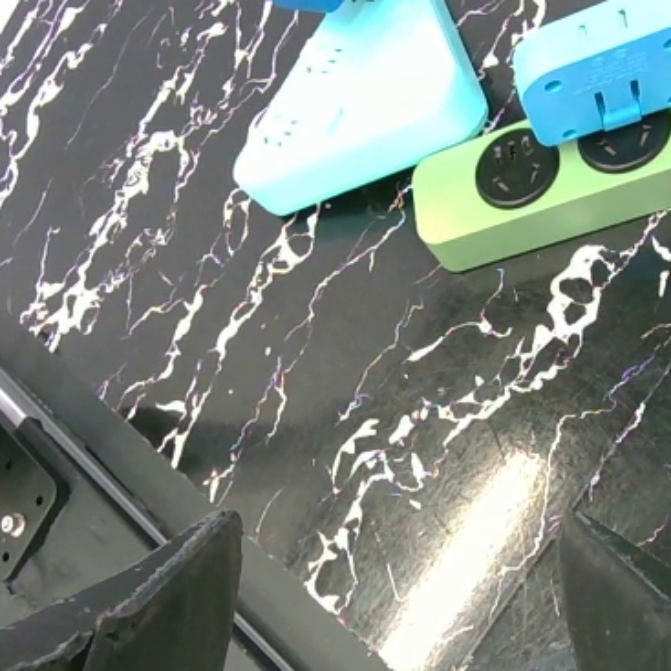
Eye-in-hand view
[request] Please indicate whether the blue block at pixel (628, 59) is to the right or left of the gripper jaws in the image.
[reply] Right.
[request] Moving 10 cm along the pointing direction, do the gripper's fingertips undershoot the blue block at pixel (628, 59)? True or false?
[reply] True.
